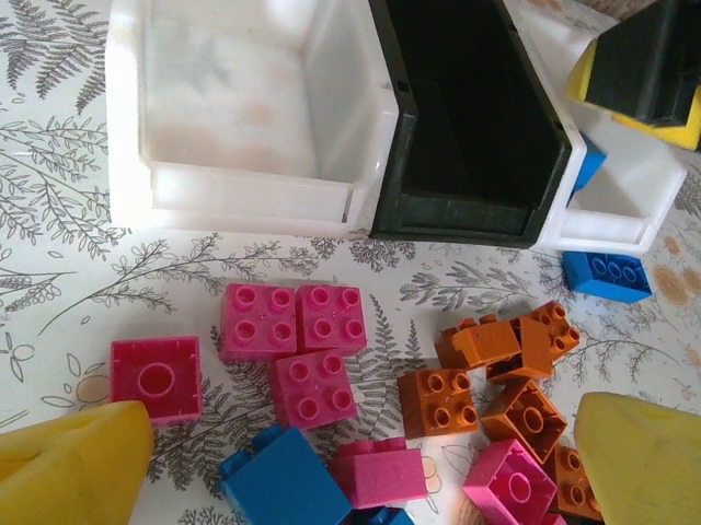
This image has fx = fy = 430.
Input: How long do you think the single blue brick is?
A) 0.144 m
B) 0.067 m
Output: B) 0.067 m
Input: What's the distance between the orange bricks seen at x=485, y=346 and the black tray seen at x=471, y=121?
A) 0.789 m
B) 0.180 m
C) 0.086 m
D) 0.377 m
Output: B) 0.180 m
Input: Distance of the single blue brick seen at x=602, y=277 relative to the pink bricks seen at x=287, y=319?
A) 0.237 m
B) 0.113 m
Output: A) 0.237 m
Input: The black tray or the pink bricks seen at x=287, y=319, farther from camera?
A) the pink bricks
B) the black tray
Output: B) the black tray
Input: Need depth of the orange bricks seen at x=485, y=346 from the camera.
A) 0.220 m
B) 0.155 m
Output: A) 0.220 m
